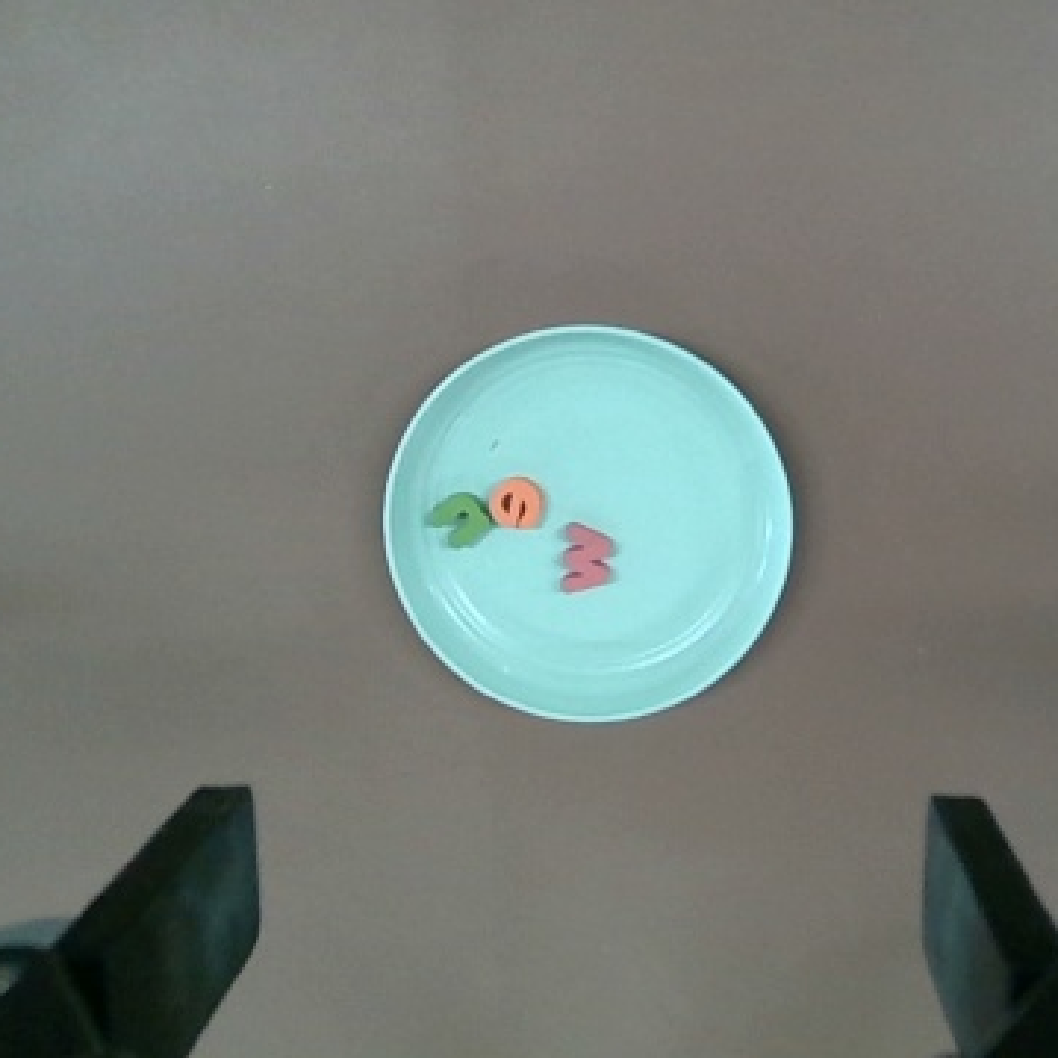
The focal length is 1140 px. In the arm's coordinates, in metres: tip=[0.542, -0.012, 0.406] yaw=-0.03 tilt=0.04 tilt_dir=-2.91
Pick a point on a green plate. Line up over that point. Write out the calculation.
Green plate: at (670, 446)
Spot straight below the gripper: (676, 424)
Offset right in the picture ~ -0.003 m
Offset up in the picture ~ -0.012 m
Picture right, in the arm's axes = (cos(yaw), sin(yaw)) = (cos(-0.03), sin(-0.03)) = (1.000, -0.030)
Picture up, in the arm's axes = (-sin(yaw), cos(yaw)) = (0.030, 1.000)
Move = offset right * picture right + offset up * picture up = -0.003 * (1.000, -0.030) + (-0.012) * (0.030, 1.000) = (-0.003, -0.012) m
New position = tip + move = (0.542, -0.012) + (-0.003, -0.012) = (0.539, -0.024) m
Distance to move = sqrt((-0.003)**2 + (-0.012)**2) = 0.012 m
Lined up to begin with (within 0.02 m)? 0.012 < 0.02, so yes
